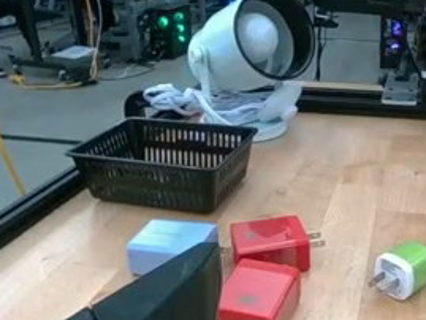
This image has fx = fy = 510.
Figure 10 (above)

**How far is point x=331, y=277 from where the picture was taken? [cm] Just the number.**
37.4

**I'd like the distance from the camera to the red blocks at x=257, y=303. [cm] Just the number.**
31.9

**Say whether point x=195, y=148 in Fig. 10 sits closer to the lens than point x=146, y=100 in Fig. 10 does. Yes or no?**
yes

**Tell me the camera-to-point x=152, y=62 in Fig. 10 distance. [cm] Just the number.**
514.9

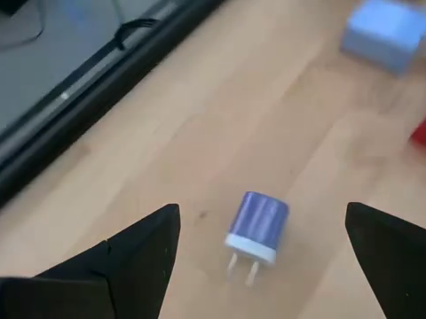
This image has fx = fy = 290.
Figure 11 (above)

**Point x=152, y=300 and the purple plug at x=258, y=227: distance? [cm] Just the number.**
8.8

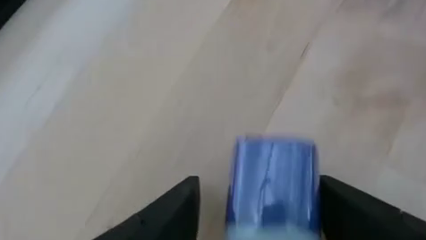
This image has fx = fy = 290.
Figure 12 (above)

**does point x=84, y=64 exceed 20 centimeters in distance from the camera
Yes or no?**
no

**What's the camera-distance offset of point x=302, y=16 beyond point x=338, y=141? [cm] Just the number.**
2.3

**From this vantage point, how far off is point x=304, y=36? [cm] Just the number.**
12.3

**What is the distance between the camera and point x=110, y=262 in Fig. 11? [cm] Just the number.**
6.5

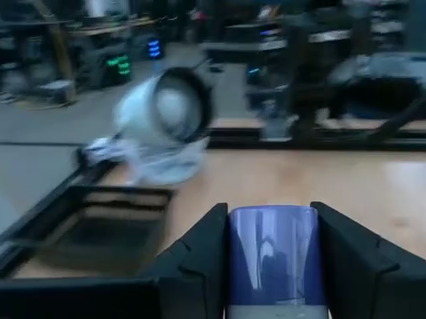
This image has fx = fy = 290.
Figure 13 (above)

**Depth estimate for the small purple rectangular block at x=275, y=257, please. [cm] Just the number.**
7.8

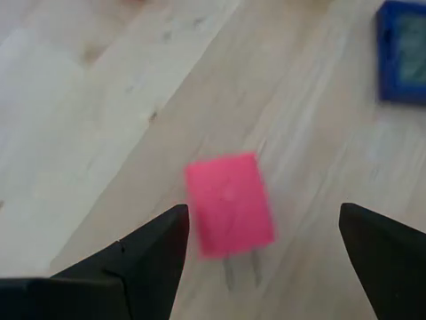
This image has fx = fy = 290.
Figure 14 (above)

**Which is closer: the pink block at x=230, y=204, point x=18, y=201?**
pink block at x=230, y=204

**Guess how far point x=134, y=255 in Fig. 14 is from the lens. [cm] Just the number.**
6.9

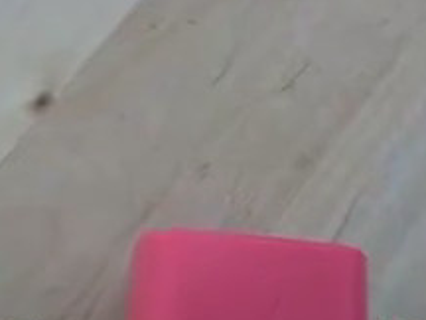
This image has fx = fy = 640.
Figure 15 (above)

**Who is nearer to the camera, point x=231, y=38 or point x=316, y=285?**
point x=316, y=285

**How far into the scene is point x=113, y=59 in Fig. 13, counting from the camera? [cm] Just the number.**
471.1

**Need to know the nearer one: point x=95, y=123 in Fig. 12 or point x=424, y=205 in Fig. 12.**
point x=424, y=205 in Fig. 12

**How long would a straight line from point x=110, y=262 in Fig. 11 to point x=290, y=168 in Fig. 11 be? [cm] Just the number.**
15.5

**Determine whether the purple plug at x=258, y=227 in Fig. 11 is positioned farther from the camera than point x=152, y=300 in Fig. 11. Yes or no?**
yes

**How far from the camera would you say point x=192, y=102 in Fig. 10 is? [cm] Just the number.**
68.8

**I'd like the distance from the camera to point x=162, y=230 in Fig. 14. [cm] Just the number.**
8.3

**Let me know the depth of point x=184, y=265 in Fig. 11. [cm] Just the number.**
18.1

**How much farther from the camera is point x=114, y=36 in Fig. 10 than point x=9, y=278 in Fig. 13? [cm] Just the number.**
483.6

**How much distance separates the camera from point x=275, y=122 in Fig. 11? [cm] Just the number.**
21.8

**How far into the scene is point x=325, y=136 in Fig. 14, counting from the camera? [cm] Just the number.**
15.5

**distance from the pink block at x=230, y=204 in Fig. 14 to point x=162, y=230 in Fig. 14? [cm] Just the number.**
3.8

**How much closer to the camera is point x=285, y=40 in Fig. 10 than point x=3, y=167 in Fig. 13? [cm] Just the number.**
191.6

